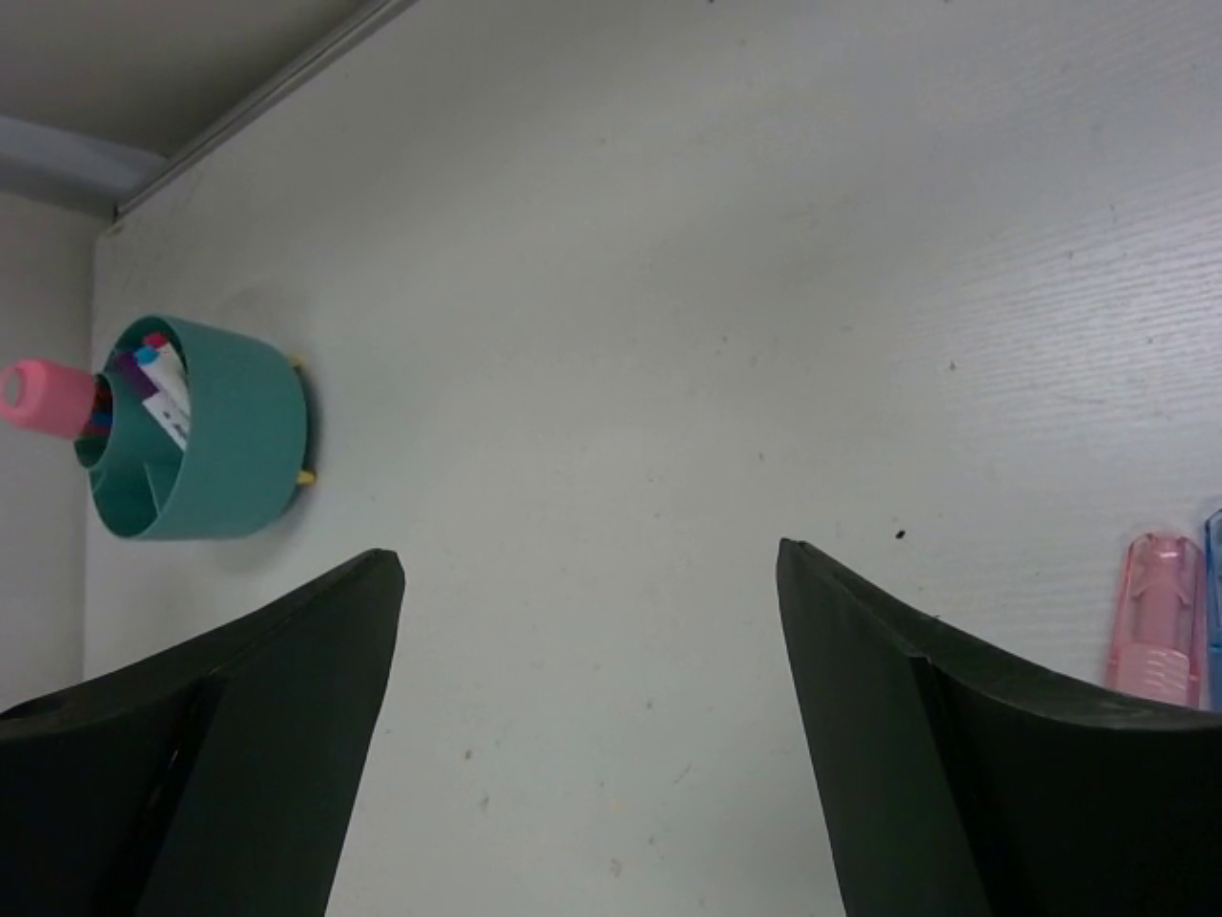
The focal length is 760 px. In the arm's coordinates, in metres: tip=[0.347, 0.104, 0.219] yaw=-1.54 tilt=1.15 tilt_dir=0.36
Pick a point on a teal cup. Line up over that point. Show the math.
Teal cup: at (226, 486)
Going straight down, the gripper lands at: (882, 574)
Offset right in the image ≈ -0.374 m
Offset up in the image ≈ 0.061 m
Image right, in the arm's axes = (cos(yaw), sin(yaw)) = (cos(-1.54), sin(-1.54)) = (0.031, -1.000)
Image up, in the arm's axes = (-sin(yaw), cos(yaw)) = (1.000, 0.031)
Move = offset right × image right + offset up × image up = -0.374 × (0.031, -1.000) + 0.061 × (1.000, 0.031) = (0.049, 0.376) m
Goal = tip + move = (0.347, 0.104) + (0.049, 0.376) = (0.396, 0.480) m
Distance to move = √(0.049² + 0.376²) = 0.379 m
Lined up to begin with (within 0.02 m)? 0.379 ≥ 0.02, so no
